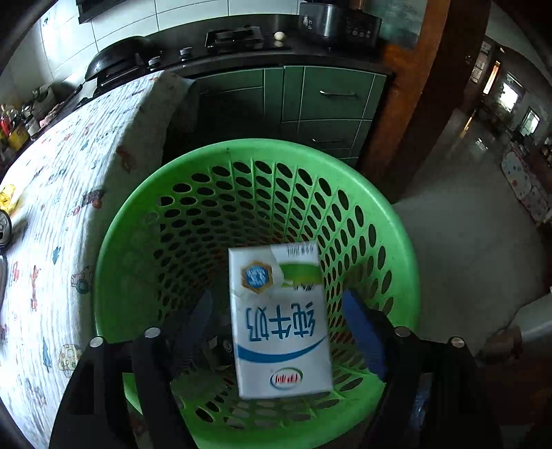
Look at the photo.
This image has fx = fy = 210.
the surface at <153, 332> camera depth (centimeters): 6.6
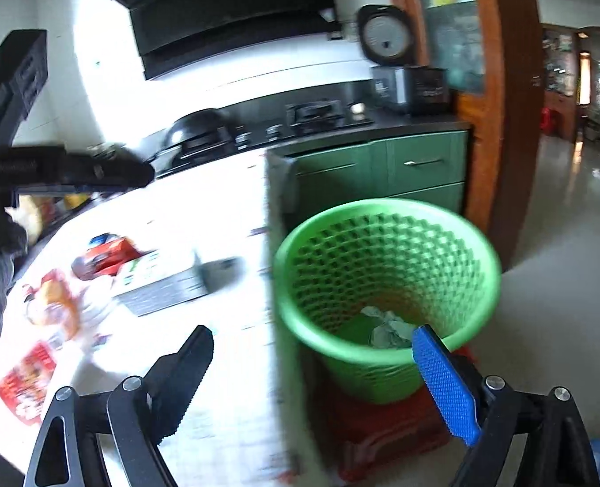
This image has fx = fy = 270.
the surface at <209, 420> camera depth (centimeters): 17.1
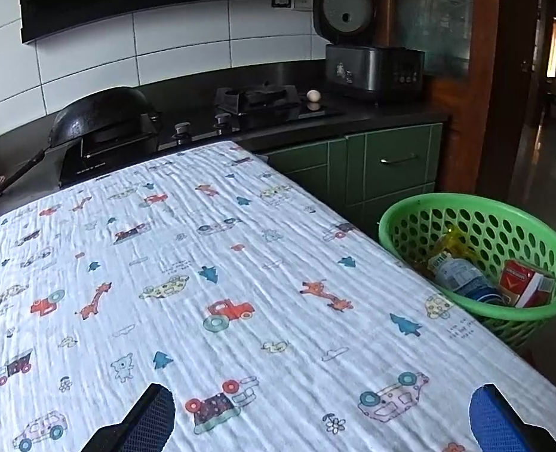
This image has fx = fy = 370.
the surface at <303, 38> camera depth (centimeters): 130.7
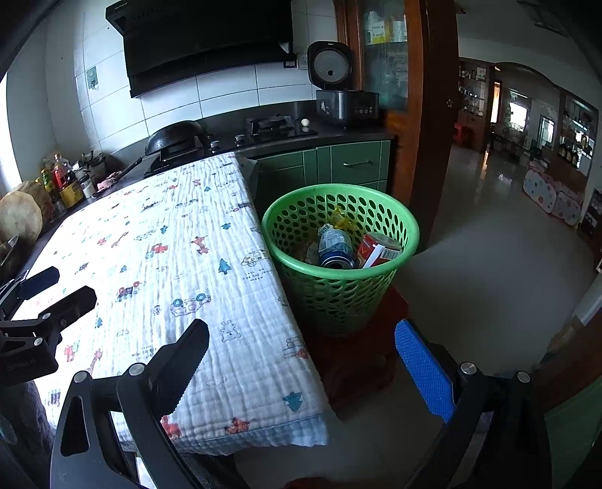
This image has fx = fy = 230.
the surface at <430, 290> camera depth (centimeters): 116.9
